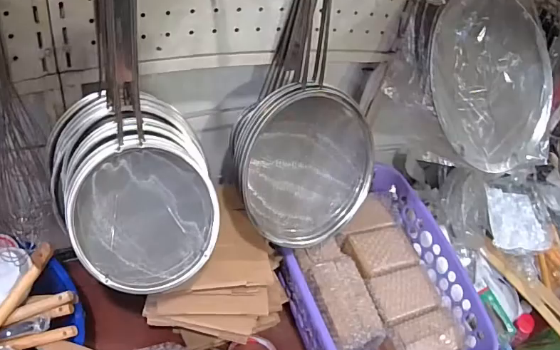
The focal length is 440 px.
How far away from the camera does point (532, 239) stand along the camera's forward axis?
2.889 feet

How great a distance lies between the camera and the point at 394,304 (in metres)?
0.715

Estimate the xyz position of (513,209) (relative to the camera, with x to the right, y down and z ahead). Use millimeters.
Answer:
(564, 53, 941)

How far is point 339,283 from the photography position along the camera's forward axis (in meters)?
0.701

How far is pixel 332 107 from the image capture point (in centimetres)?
61.5

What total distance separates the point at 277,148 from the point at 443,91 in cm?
26.1

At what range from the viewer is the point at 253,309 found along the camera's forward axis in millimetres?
609

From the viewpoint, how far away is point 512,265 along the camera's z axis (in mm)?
894

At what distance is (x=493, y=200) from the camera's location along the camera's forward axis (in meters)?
0.935

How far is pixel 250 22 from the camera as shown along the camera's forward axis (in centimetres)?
54.9

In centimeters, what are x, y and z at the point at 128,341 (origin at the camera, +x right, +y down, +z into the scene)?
(-23.8, 26.6, 63.4)

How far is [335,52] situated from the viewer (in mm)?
663

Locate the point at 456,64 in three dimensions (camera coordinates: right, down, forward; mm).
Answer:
(284, -179, 638)

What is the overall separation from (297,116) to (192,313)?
31.1 centimetres
